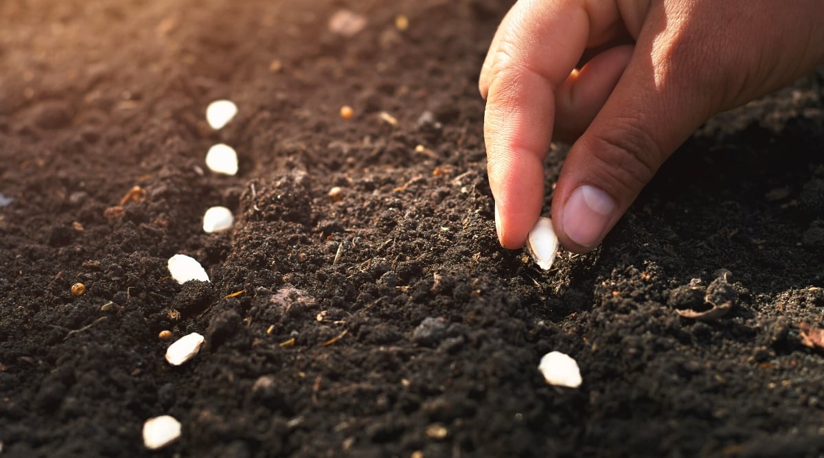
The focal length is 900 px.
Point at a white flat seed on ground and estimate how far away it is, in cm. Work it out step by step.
Location: (543, 243)
Endpoints: (541, 217), (544, 269)
Span in pixels = sqrt((544 - 541)^2 + (269 - 217)^2) = 52 px
True span ≈ 1.3 cm
Distance from the camera = focal length * true span / span in pixels = 900 * 1.3 / 52 = 22.5 cm
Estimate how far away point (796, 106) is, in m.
0.28
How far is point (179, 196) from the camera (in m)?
0.26
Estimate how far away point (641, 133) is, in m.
0.22
